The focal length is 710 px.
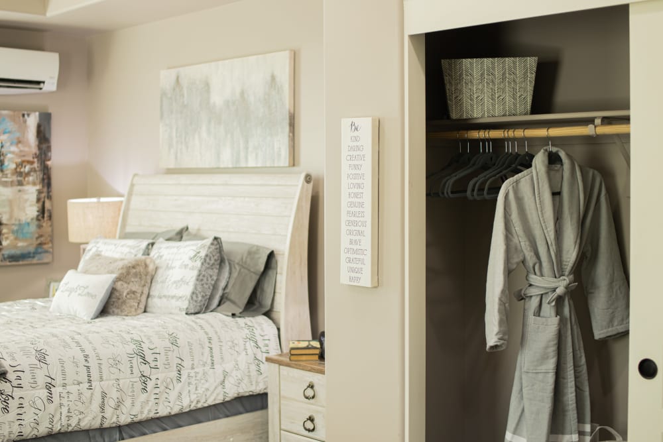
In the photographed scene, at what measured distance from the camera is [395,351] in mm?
2350

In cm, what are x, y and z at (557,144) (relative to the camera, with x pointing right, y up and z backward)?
(90, 30, -282)

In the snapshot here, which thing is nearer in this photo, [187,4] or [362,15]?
[362,15]

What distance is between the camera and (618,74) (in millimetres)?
2660

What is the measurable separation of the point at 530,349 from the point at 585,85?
41.7 inches

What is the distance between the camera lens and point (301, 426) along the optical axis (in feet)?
10.5

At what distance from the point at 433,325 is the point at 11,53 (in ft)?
11.9

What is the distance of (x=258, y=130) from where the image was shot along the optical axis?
4.10 metres

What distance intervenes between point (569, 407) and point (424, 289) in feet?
2.05

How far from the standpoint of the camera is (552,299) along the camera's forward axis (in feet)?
7.79

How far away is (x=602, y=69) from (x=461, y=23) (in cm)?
82

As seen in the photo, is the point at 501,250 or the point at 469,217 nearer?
the point at 501,250

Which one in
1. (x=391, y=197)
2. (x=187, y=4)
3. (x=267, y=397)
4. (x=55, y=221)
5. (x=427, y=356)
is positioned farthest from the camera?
(x=55, y=221)

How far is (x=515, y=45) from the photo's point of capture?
292cm

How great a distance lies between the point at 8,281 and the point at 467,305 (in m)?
3.59

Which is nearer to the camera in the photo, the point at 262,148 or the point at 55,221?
the point at 262,148

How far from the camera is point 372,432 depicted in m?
2.41

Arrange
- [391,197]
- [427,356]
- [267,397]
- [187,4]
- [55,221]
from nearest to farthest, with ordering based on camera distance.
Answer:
[391,197]
[427,356]
[267,397]
[187,4]
[55,221]

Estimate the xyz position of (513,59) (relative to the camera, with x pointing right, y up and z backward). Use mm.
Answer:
(650, 575, -2551)

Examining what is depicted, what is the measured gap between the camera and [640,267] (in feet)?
6.22

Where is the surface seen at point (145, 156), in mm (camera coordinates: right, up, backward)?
(-1285, 444, -4938)

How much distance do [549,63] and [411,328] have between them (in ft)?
4.09

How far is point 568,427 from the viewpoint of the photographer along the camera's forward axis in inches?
94.3
